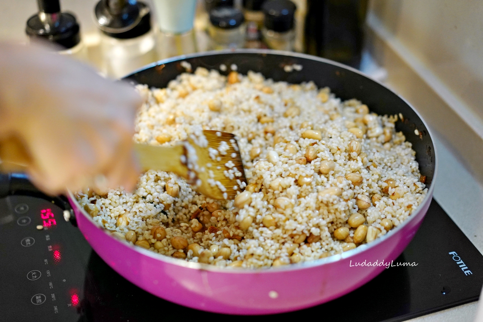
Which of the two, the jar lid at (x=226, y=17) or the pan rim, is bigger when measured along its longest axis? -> pan rim
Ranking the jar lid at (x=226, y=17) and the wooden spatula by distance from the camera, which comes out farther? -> jar lid
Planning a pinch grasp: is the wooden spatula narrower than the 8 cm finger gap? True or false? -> true
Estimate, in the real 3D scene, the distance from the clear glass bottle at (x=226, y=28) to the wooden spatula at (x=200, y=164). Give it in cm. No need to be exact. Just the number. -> 26
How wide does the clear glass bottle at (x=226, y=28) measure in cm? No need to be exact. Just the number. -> 5
